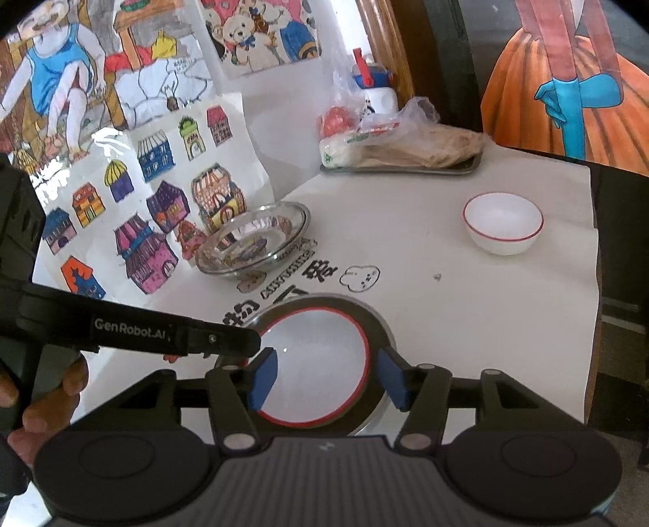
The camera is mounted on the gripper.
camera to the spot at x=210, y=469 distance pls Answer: 46 mm
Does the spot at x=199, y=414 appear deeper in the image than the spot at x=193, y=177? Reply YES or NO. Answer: NO
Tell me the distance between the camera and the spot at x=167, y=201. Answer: 377 mm
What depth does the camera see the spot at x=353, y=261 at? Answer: 339 mm
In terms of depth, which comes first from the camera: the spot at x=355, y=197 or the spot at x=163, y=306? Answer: the spot at x=163, y=306
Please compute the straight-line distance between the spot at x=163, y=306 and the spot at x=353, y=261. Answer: 267 mm
